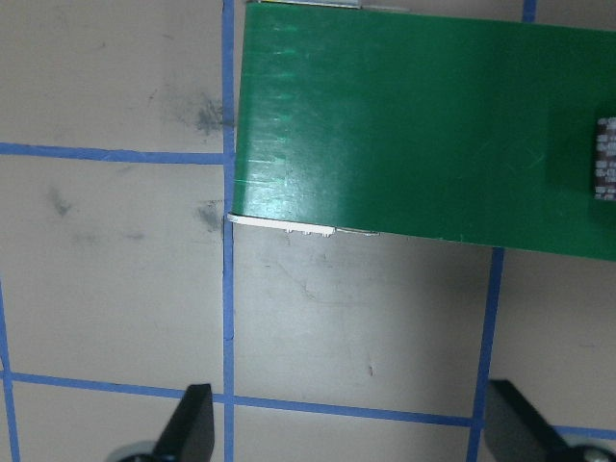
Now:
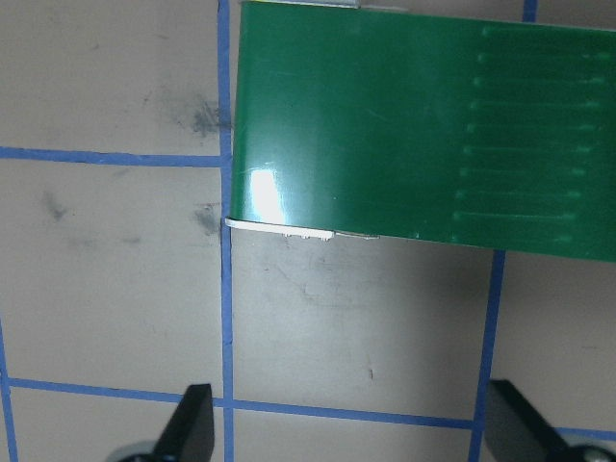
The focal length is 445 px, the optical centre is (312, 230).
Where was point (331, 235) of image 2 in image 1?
[332, 231]
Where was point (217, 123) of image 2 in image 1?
[220, 121]
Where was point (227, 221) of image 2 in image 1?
[230, 217]
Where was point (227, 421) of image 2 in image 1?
[228, 416]
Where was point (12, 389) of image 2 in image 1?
[14, 383]
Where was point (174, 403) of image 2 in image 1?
[175, 400]
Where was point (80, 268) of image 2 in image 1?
[84, 263]
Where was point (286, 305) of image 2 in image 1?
[287, 302]
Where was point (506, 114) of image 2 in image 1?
[505, 112]
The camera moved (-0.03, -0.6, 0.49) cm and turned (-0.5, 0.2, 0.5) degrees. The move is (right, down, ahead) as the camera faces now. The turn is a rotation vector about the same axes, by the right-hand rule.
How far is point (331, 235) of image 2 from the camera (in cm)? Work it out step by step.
Match in image 1: (332, 231)
Lens distortion: small
Without the rotation = (332, 231) rotated by (0.5, -0.2, -0.5) degrees = (330, 227)
Parallax in y = 227 − 235 = -8 px, too small to triangulate
Estimated depth ≈ 32.4 cm
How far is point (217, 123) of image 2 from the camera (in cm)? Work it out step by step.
Match in image 1: (220, 121)
Lens distortion: small
Without the rotation = (220, 121) rotated by (0.5, -0.2, -0.5) degrees = (217, 118)
Parallax in y = 118 − 123 = -5 px, too small to triangulate
Estimated depth ≈ 38.6 cm
